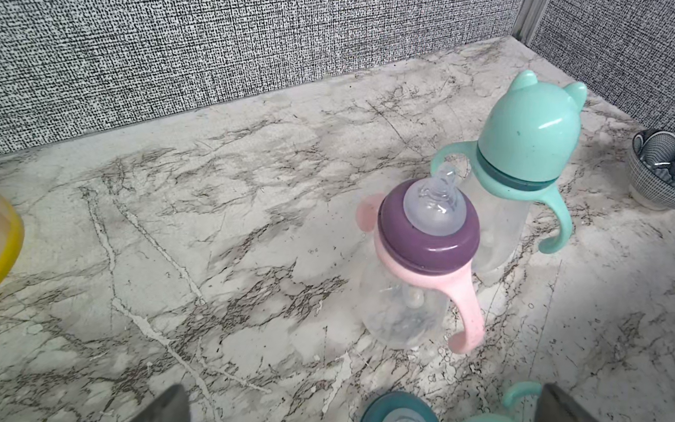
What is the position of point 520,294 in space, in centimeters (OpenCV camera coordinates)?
(18.4, 7.8, 33.7)

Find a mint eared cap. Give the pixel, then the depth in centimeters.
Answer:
(525,141), 23.6 centimeters

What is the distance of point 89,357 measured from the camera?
0.944 feet

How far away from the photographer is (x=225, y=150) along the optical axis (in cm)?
43.1

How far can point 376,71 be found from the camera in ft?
1.820

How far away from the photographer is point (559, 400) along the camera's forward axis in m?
0.084

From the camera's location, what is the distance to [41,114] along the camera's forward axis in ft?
1.406

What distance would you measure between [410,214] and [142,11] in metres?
0.408

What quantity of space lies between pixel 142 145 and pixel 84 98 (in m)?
0.095

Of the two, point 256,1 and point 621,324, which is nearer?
point 621,324

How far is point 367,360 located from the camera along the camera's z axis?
0.295m

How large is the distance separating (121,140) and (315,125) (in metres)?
0.237

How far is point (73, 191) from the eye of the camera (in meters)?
0.382

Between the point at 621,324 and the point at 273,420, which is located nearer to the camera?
the point at 273,420

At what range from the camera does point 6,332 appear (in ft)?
0.973

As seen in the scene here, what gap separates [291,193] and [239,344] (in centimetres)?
16.1

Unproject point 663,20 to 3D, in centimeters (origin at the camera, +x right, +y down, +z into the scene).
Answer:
(51.4, -28.2, 51.2)

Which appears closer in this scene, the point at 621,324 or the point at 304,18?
the point at 621,324
